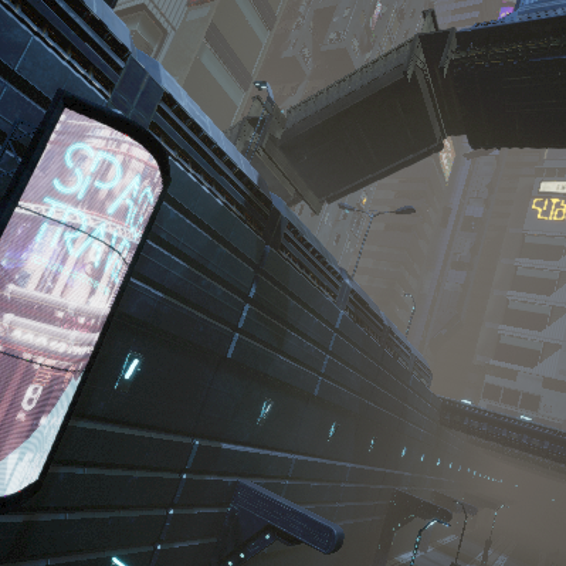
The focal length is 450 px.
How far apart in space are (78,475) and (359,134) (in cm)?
1608

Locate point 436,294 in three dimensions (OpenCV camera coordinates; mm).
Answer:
(25053, 2038, 74883)

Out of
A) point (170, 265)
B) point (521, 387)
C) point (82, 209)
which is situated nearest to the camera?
point (82, 209)

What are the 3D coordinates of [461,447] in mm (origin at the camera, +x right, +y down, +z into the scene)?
(18381, 17060, 46294)

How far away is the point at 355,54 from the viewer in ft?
158

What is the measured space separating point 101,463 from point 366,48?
50.0m

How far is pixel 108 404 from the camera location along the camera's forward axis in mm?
9918

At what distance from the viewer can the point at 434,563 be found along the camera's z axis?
112ft

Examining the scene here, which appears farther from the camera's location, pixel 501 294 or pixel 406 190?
pixel 501 294

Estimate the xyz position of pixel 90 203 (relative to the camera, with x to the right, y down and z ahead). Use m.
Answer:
(-3.73, -1.51, 8.77)

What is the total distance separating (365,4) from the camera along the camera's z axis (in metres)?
48.0

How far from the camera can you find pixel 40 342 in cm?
846

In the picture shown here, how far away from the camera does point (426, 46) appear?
54.9 feet

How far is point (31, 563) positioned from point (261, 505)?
648 centimetres

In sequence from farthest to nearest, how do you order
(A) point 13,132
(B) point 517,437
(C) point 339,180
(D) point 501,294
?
(D) point 501,294
(B) point 517,437
(C) point 339,180
(A) point 13,132

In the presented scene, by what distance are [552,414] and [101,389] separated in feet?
238

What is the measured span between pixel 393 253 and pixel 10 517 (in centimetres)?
6512

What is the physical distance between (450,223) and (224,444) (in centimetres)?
7120

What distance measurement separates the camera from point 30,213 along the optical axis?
25.7 feet

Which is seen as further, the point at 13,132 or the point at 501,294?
the point at 501,294

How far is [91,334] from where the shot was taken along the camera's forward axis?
9343 millimetres

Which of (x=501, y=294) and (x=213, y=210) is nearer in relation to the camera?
(x=213, y=210)

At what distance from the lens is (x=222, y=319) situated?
12447 millimetres
